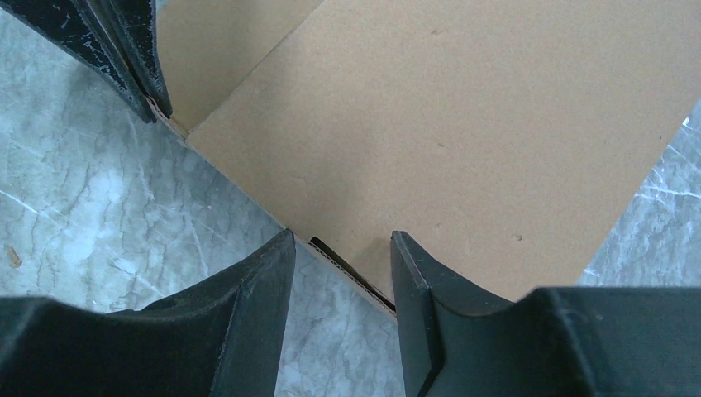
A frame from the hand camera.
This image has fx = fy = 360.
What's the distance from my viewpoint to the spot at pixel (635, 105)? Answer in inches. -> The spot at pixel (635, 105) sits about 7.3 inches away.
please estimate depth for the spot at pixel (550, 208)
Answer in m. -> I'd estimate 0.172 meters.
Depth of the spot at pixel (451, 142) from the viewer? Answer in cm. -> Estimated at 15.8 centimeters.
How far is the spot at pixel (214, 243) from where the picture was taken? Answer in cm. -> 19.2 centimeters.
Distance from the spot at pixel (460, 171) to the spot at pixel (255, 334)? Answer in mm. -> Best guess: 109 millimeters.
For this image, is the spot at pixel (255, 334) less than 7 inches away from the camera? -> Yes.
